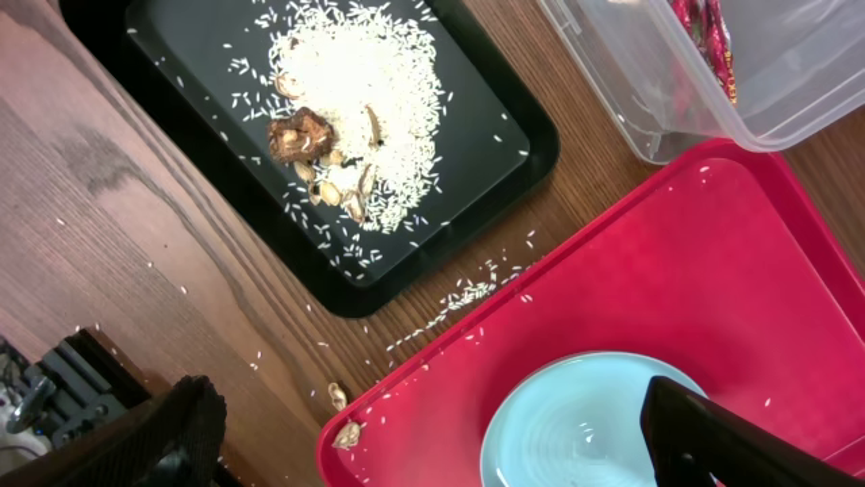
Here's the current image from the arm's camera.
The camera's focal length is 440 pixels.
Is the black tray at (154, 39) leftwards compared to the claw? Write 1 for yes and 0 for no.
1
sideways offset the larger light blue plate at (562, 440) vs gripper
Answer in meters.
The lateral offset of the larger light blue plate at (562, 440) from the gripper fingertips is 0.104 meters to the right.
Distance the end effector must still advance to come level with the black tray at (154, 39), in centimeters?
The approach depth from the fingertips to the black tray at (154, 39) is about 25.3 centimeters.
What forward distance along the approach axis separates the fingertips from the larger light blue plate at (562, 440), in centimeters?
The larger light blue plate at (562, 440) lies ahead of the gripper tips, along the gripper axis, by 17.6 centimeters.
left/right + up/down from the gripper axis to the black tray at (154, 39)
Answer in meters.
In the gripper frame, pointing the fingers straight at the black tray at (154, 39) calls for a shift of 0.188 meters to the left and 0.067 meters up.
